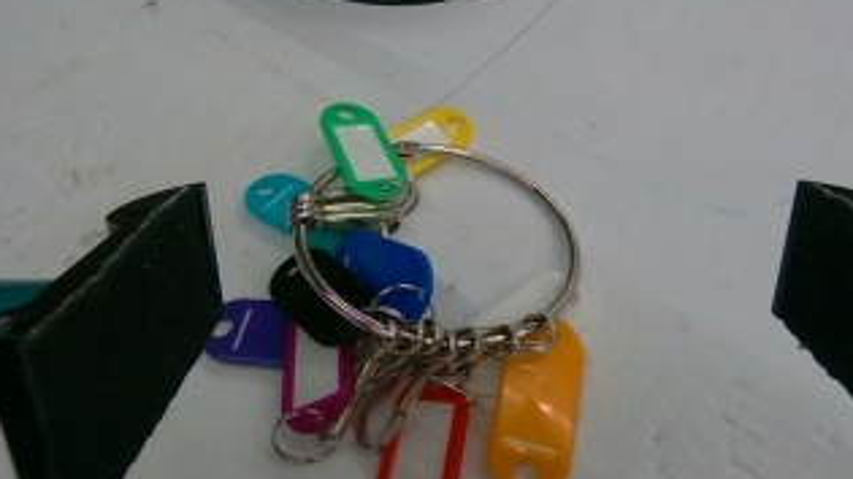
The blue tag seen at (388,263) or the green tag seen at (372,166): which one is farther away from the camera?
The green tag is farther.
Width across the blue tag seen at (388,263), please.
Close to 1.7 cm.
